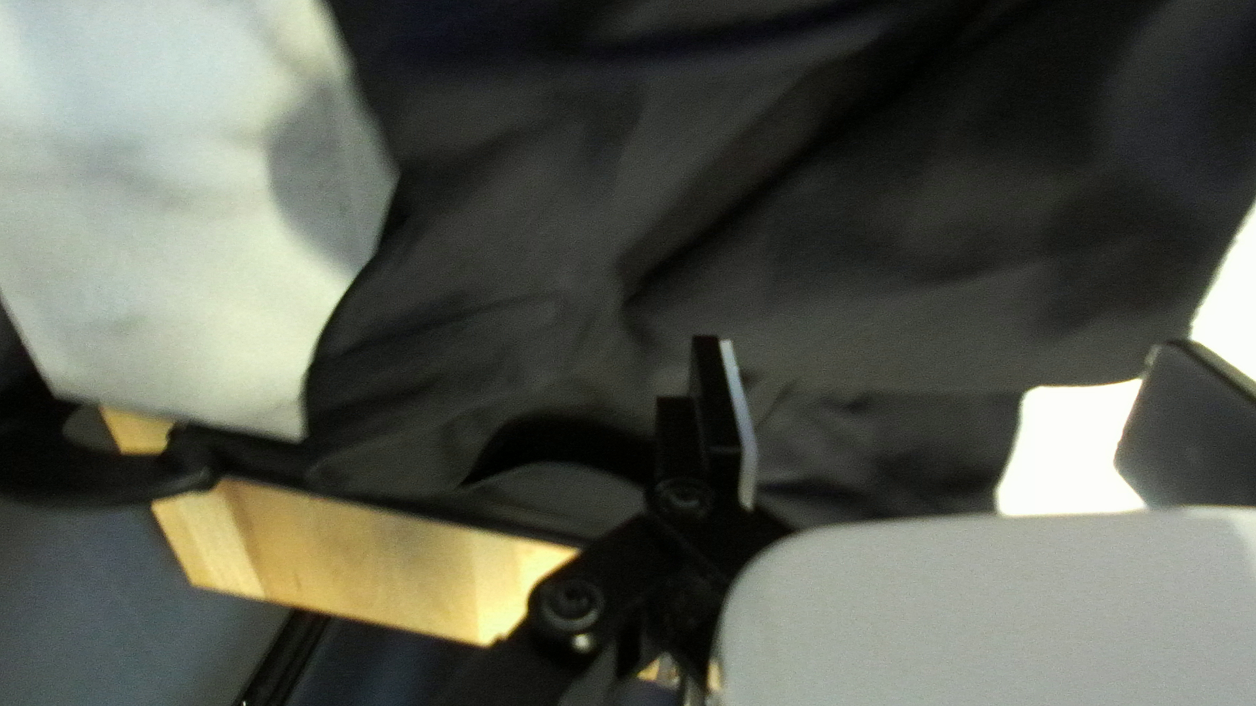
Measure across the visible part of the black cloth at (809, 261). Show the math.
Actual size ≈ 21.5 cm
Edges: (371, 261), (1217, 261)
Size in the image = 1217 − 371 = 846 px
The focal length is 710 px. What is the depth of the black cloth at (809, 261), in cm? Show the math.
Distance from the camera = focal length × actual size ÷ size in the image = 710 × 21.5 ÷ 846 = 18.0 cm
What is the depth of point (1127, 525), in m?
0.077
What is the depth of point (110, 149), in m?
0.234
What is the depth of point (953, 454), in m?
0.251
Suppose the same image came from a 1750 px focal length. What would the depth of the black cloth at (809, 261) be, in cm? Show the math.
Distance from the camera = focal length × actual size ÷ size in the image = 1750 × 21.5 ÷ 846 = 44.5 cm
